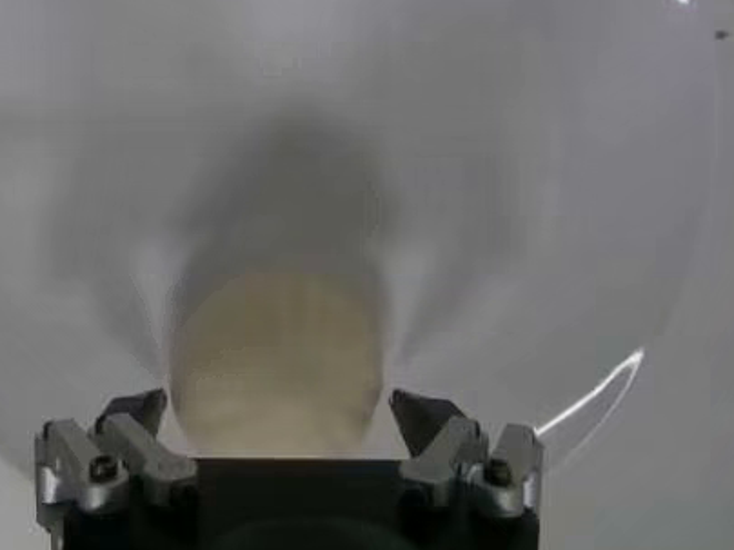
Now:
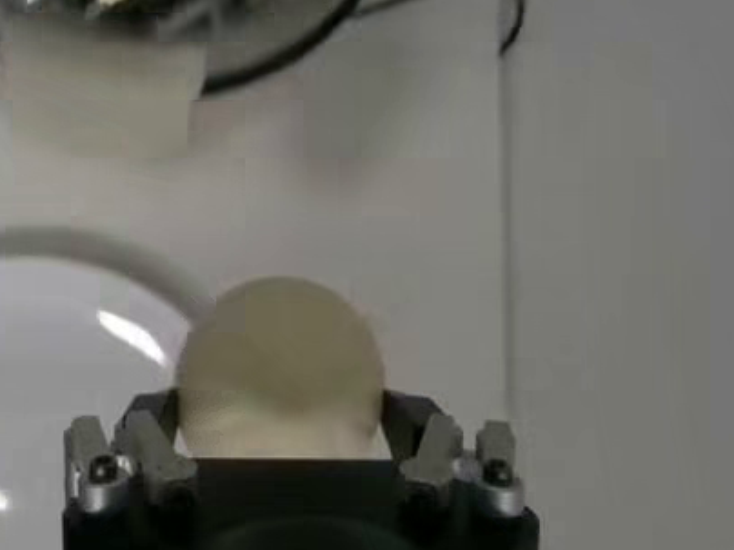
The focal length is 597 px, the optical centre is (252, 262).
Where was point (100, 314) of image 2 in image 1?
out of view
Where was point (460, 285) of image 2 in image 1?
out of view
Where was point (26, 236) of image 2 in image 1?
out of view
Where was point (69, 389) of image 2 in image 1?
out of view
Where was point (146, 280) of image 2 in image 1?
out of view
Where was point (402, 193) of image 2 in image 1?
out of view
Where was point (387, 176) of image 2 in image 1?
out of view
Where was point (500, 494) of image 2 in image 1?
on the gripper
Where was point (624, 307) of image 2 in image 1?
out of view
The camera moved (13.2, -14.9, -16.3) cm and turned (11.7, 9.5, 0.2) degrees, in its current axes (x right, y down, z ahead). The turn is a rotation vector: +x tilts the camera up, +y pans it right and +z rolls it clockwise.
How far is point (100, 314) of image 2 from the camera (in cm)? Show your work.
Match in image 1: out of view, so can't triangulate
Estimated depth ≈ 41.9 cm
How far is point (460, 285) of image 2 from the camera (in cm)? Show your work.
Match in image 1: out of view, so can't triangulate
Estimated depth ≈ 49.7 cm
